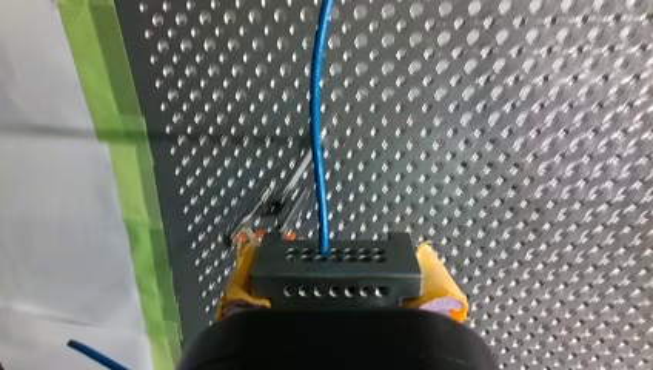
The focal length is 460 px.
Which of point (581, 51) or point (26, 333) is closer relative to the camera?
point (581, 51)

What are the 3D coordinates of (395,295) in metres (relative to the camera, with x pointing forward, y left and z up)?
(0.111, -0.016, -0.023)

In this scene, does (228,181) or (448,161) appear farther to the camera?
(228,181)

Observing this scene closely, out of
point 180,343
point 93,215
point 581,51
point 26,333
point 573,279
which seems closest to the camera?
point 581,51

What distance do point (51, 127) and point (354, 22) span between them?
0.295 meters

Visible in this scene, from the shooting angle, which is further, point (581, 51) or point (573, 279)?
point (573, 279)

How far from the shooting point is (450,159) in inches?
14.65

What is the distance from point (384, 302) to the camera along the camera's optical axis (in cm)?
11.2

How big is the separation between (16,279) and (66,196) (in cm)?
15.8

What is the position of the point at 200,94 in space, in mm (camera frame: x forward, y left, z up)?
(386, 106, 86)

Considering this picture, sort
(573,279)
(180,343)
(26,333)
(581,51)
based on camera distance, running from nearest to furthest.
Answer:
(581,51) < (573,279) < (180,343) < (26,333)

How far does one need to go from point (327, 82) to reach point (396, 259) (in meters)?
0.272

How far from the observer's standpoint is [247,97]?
1.248 ft

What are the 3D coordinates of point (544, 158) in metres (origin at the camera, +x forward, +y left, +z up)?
(0.357, -0.166, 0.031)

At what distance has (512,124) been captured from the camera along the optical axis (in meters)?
0.351

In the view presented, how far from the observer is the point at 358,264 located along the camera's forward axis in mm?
113

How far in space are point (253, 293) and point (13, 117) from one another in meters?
0.433

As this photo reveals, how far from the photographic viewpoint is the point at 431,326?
8.0cm

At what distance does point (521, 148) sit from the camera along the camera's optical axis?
0.359 metres

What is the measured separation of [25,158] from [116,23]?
0.178m

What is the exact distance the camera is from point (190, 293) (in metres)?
0.487

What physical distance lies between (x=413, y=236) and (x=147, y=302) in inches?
11.80

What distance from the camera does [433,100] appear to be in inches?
13.94
